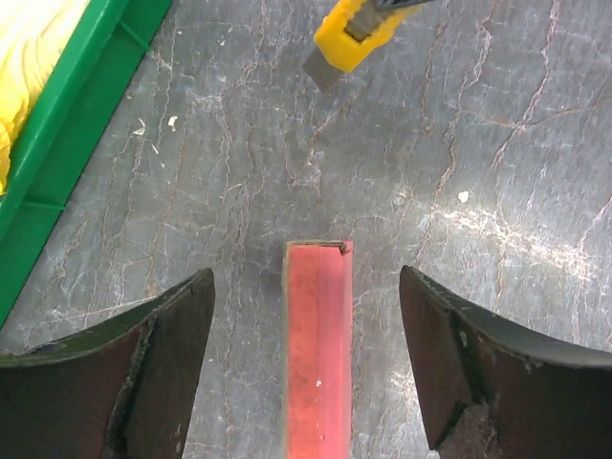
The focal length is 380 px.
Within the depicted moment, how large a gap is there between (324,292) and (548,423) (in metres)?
0.109

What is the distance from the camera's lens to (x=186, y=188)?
0.259 m

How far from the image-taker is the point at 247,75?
0.841ft

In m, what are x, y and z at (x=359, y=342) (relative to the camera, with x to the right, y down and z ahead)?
(0.031, 0.073, 0.243)

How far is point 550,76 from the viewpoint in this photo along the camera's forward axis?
0.769 ft

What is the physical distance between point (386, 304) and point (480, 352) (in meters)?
0.162

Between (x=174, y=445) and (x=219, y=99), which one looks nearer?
(x=174, y=445)

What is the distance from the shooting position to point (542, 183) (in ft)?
0.765

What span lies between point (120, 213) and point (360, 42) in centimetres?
20.3

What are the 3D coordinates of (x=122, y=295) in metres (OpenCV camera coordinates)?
(-0.133, 0.046, 0.262)

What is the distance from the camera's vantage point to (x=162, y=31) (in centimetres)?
26.4

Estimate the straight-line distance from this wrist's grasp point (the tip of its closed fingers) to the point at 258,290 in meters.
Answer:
0.109

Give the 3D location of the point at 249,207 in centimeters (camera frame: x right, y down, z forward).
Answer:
(-4.2, -1.5, 25.3)

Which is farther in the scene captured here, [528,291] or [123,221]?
[123,221]

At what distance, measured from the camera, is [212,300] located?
144mm

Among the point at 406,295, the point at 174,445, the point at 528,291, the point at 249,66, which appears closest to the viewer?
the point at 174,445

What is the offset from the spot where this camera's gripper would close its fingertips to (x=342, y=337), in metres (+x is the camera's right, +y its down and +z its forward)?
(0.017, 0.030, 0.023)

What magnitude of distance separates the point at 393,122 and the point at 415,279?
144 millimetres

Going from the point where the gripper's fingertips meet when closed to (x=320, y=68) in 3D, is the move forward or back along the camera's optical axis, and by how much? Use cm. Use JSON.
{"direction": "forward", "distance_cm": 3.5}

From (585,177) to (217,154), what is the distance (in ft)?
0.778

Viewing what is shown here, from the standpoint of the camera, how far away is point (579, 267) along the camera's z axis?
0.230m

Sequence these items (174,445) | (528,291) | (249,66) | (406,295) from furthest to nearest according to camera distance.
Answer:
(249,66) > (528,291) > (406,295) > (174,445)

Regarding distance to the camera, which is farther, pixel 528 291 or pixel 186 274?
pixel 186 274

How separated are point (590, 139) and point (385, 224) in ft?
0.449

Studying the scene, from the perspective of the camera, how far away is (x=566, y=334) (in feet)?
0.752

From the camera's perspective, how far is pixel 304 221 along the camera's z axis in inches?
9.81

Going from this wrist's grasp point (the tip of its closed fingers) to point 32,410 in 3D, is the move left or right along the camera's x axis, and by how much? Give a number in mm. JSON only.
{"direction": "left", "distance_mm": 37}
